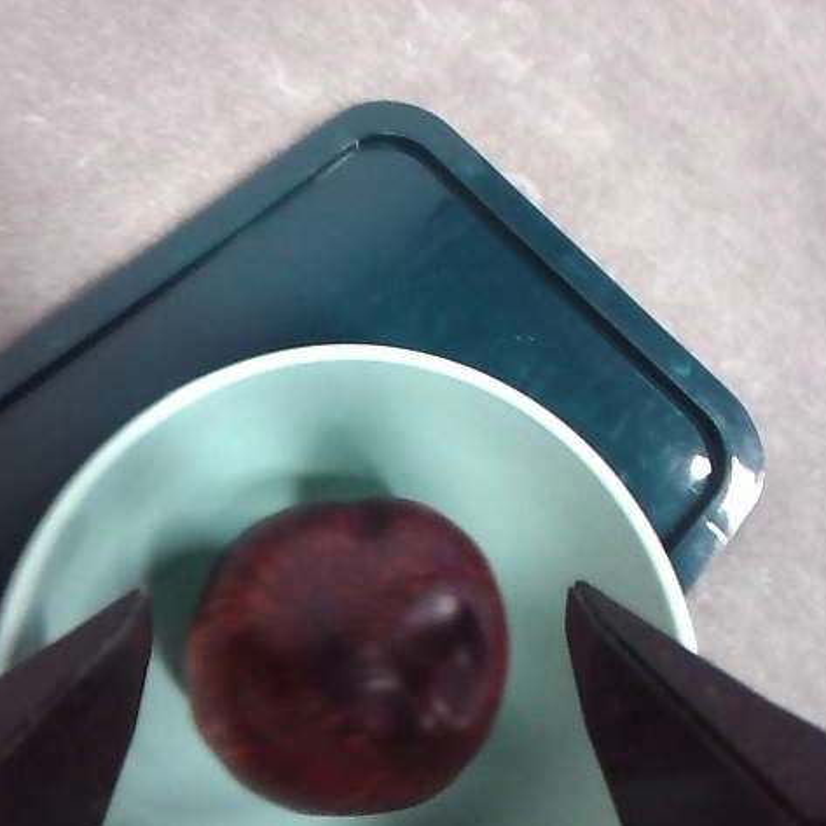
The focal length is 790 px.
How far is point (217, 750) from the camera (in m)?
0.14
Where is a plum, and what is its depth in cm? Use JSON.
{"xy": [351, 653], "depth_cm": 13.2}
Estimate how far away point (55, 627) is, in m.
0.14
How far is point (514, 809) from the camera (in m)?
0.17
